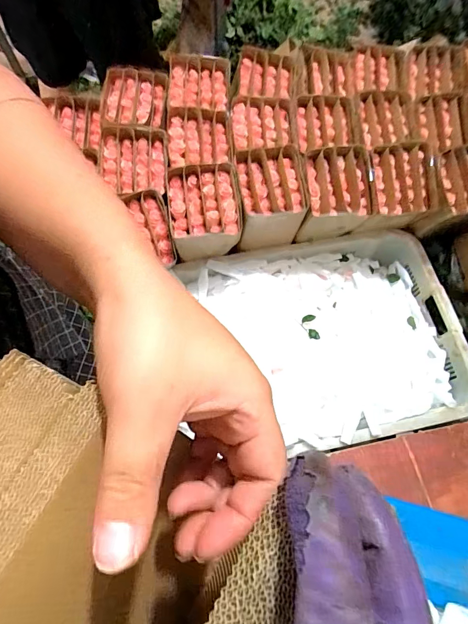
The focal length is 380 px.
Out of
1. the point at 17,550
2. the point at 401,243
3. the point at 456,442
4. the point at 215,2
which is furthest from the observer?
the point at 215,2

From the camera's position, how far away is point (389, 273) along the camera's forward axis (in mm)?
999

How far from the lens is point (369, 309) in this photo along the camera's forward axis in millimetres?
919

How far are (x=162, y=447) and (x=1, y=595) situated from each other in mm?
77

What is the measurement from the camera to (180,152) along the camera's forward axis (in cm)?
84.0

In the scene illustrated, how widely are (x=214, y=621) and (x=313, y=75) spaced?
1134mm

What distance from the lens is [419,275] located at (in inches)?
37.55

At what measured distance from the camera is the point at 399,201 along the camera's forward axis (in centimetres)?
84.0

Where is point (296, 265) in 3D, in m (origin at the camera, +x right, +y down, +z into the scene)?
(0.157, -0.118, 0.949)

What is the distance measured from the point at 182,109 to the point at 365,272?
59.2cm

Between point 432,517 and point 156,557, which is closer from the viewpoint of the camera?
point 156,557

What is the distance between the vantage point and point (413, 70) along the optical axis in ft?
3.07

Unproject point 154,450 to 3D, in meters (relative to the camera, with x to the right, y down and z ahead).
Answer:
(-0.027, 0.047, 0.128)

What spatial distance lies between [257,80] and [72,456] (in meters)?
1.06

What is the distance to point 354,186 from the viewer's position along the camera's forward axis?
851 mm

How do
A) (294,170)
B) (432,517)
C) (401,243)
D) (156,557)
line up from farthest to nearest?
(401,243) → (294,170) → (432,517) → (156,557)

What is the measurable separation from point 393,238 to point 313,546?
37.91 inches

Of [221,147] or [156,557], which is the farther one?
[221,147]

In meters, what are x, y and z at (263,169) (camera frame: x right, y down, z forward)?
(0.064, -0.313, 0.827)

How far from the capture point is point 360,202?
824 millimetres

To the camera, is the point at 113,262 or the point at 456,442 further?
the point at 456,442

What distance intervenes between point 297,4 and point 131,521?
2005mm

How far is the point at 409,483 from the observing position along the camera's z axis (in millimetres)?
329
